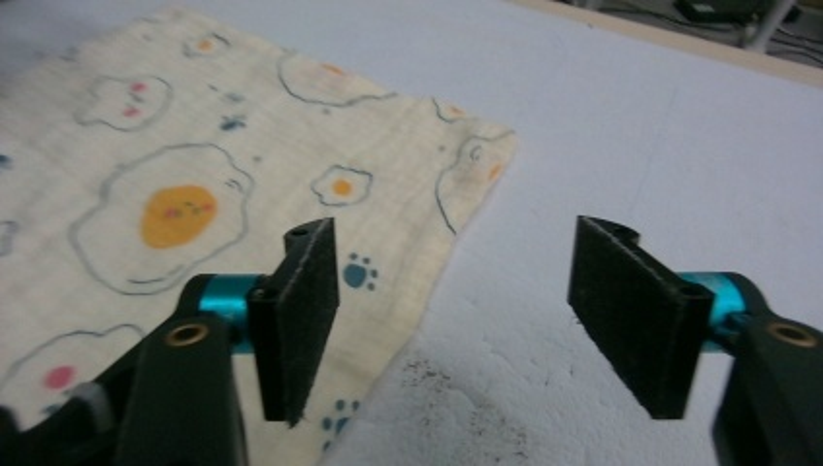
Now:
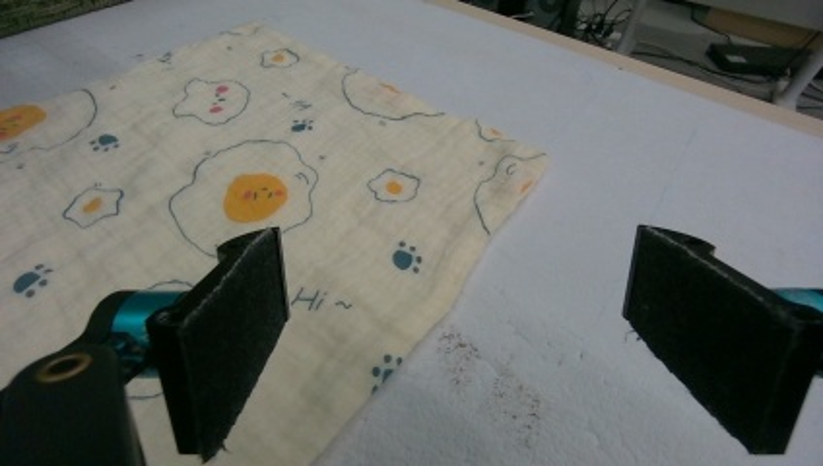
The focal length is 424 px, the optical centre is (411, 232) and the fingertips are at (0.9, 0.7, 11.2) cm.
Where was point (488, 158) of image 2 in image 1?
[449, 142]
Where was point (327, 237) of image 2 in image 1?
[264, 256]
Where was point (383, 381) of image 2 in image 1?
[337, 434]
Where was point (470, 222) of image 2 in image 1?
[432, 221]
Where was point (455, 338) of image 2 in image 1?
[422, 367]
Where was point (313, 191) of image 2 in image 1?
[247, 201]
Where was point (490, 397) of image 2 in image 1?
[467, 436]
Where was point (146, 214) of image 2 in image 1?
[44, 249]
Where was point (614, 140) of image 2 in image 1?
[589, 108]
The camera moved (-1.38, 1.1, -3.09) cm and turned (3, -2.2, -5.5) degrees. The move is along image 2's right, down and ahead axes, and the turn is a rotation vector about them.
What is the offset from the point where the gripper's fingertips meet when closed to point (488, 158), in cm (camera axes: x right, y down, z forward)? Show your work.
In image 1: (449, 142)
Lens distortion: small
With the camera's turn undone = (449, 142) rotated by (-3, 2.2, 5.5) degrees = (472, 169)
Shift in x = 472 - 488 = -16 px
Pixels from centre = 472 - 411 = 61 px
Depth = (focal length * move right - pixels from centre * move ahead) / shift = (424 * (-1.38) - 61 * (-3.09)) / (-16) = (-585.12 - (-188.49)) / (-16) = -396.63 / (-16) = 24.8 cm
Right of the camera = (x - centre x) * depth / focal length = (488 - 411) * 24.8 / 424 = 4.5 cm
Down from the camera = (y - centre y) * depth / focal length = (158 - 232) * 24.8 / 424 = -4.3 cm
From the fingertips = (right, down, depth) - fingertips = (4.5, -4.3, 24.8) - (0.9, 0.7, 11.2) = (3.6, -5.0, 13.6) cm
Between the fingers? no
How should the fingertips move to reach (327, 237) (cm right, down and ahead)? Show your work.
In image 1: (264, 256)
Lens distortion: small
With the camera's turn undone = (264, 256) rotated by (-3, 2.2, 5.5) degrees = (279, 265)
Shift in x = 279 - 327 = -48 px
Pixels from centre = 279 - 411 = -132 px
Depth = (focal length * move right - pixels from centre * move ahead) / shift = (424 * (-1.38) - (-132) * (-3.09)) / (-48) = (-585.12 - 407.88) / (-48) = -993 / (-48) = 20.7 cm
Right of the camera = (x - centre x) * depth / focal length = (327 - 411) * 20.7 / 424 = -4.1 cm
Down from the camera = (y - centre y) * depth / focal length = (237 - 232) * 20.7 / 424 = 0.2 cm
From the fingertips = (right, down, depth) - fingertips = (-4.1, 0.2, 20.7) - (0.9, 0.7, 11.2) = (-5.0, -0.5, 9.5) cm
Between the fingers? no
